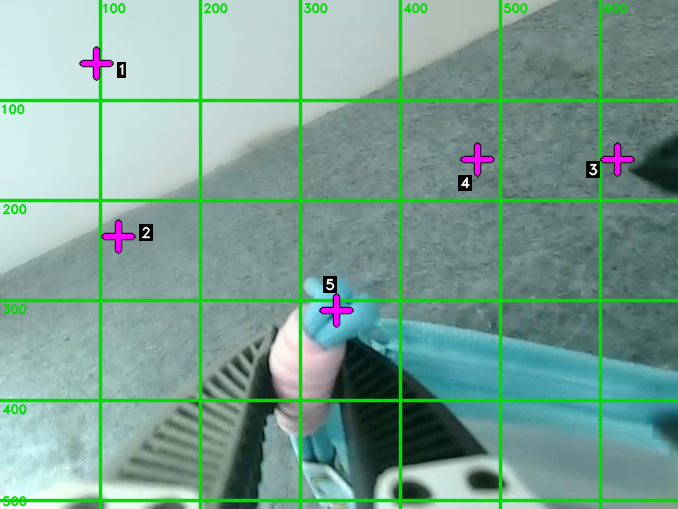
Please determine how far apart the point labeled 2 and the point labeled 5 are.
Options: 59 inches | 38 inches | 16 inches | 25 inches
16 inches
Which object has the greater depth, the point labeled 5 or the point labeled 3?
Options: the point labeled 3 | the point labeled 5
the point labeled 3
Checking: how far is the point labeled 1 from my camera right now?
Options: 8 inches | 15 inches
15 inches
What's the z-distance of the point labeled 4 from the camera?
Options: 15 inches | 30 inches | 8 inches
15 inches
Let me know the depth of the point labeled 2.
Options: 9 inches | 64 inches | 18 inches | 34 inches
18 inches
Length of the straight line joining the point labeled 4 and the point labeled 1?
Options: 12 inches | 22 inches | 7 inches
12 inches
